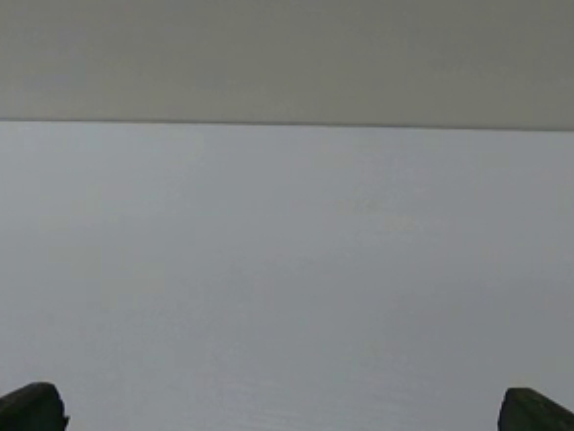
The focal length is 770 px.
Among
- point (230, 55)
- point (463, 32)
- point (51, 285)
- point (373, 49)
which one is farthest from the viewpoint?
point (51, 285)

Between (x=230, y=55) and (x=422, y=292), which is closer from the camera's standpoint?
(x=422, y=292)

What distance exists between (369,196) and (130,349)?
167mm

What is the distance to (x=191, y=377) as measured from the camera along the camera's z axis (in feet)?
1.407

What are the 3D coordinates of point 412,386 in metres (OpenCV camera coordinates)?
(0.063, 0.086, 0.379)

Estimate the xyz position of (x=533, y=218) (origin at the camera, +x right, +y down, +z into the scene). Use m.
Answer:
(0.127, 0.002, 0.396)

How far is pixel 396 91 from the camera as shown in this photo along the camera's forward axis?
42.1 cm

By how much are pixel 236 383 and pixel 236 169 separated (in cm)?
13.7

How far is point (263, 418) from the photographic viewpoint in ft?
1.314

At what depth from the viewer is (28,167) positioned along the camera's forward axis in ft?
1.830

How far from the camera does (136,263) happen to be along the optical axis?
1.579 ft

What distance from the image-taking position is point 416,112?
0.434 meters

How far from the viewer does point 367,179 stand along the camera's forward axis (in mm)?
445

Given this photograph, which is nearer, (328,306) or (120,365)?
(328,306)

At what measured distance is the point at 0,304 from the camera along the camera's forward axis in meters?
0.509

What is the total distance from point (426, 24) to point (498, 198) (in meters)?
0.102

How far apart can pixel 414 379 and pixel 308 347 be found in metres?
0.062

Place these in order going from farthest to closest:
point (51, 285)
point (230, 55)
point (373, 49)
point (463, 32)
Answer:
point (51, 285) → point (230, 55) → point (373, 49) → point (463, 32)

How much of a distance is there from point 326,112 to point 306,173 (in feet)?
0.121

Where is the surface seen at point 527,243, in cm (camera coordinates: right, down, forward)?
(12.3, 1.5, 39.1)

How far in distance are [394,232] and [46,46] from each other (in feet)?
0.774

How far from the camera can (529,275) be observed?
0.383 metres

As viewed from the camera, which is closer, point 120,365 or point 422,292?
point 422,292
